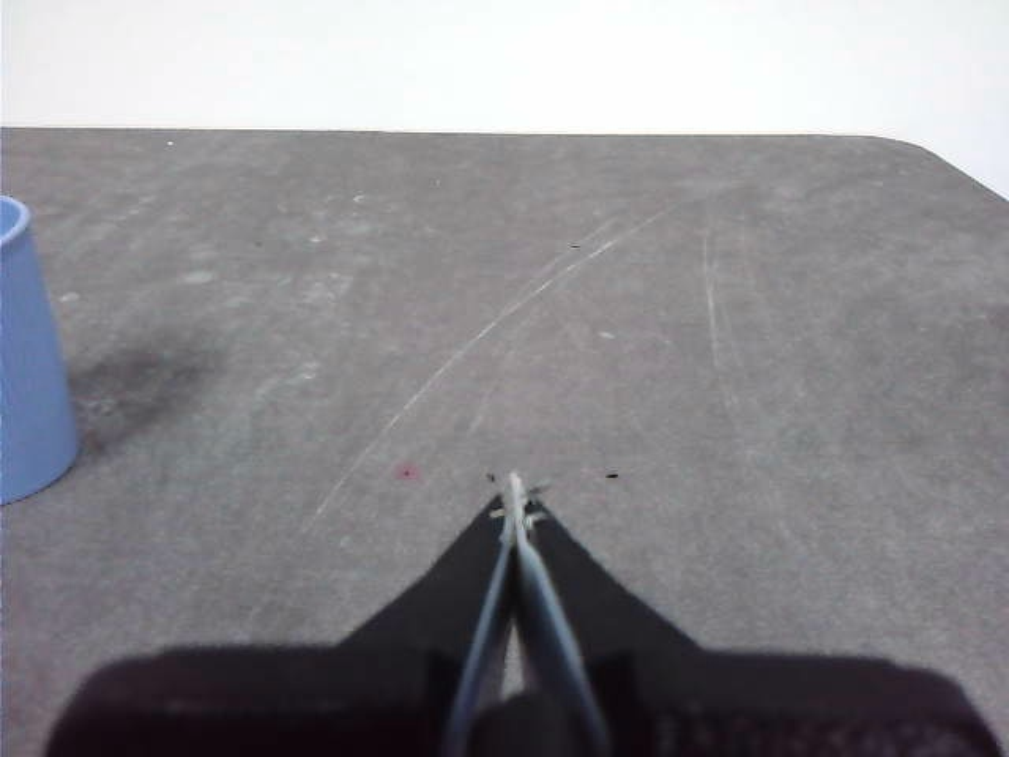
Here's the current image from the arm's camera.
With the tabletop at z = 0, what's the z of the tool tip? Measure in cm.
11.1
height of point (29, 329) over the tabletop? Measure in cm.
7.4
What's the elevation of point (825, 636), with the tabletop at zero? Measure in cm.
0.0
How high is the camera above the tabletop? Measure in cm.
20.9
